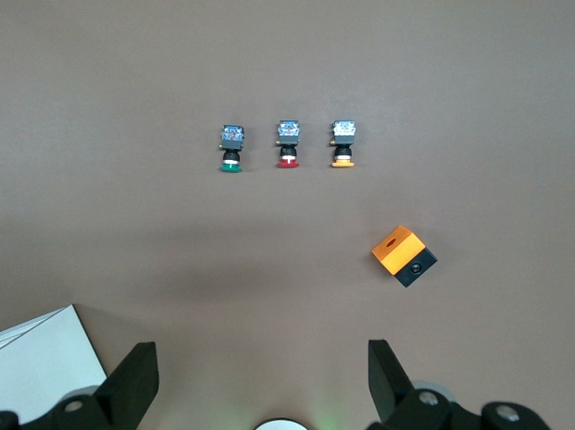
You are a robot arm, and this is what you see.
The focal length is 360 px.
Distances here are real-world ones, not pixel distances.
Distance, point (304,333) to point (121,178)? Answer in a sentence.

From point (304,333) to point (121,178) it is 0.453 meters.

Distance of point (345,92) from the lens? Answer in a sentence.

The photo places point (345,92) at a depth of 0.626 meters.

How far away from the viewer does point (53,397) sit? Answer in a sentence.

Seen from the camera, point (53,397) lies at a depth of 0.577 meters.

How long would a straight line from point (557,248) to point (138,141) be? Answer in a sentence.

The straight-line distance between point (557,248) and point (138,141) is 0.795 meters.

I'm checking: point (121,178) further than 0.4 meters from the camera?

Yes.

